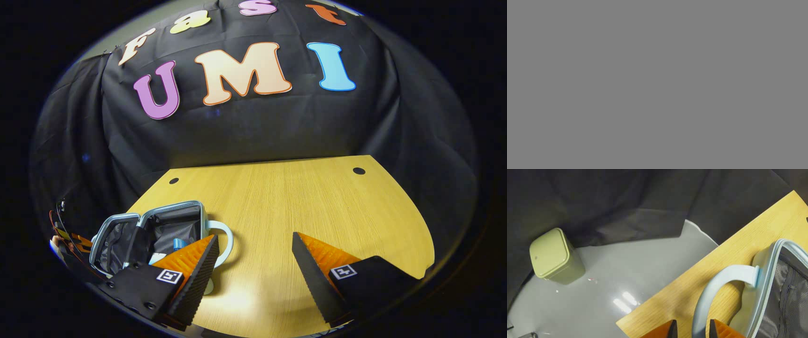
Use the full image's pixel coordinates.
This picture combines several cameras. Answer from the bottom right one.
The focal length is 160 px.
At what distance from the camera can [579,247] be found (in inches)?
34.83

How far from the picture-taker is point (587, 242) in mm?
825

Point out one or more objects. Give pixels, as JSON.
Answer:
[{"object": "wooden table", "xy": [726, 262]}]

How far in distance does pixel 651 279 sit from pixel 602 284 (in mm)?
293

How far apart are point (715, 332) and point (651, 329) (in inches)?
3.21

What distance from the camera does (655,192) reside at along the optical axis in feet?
2.12

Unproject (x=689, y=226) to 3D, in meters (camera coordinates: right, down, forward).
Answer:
(0.223, -0.224, 1.065)

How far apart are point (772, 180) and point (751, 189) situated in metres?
0.12

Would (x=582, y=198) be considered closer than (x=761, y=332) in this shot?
No

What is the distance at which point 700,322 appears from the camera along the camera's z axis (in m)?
0.12

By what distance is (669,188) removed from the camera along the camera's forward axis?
641 mm

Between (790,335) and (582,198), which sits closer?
(790,335)

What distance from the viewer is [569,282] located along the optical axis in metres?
0.78

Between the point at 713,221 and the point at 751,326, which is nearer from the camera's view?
the point at 751,326

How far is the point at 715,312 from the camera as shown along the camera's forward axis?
6.91 inches

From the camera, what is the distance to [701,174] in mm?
604

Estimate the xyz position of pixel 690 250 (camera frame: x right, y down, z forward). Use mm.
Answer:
(218, -26, 999)

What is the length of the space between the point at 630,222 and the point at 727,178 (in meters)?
0.54
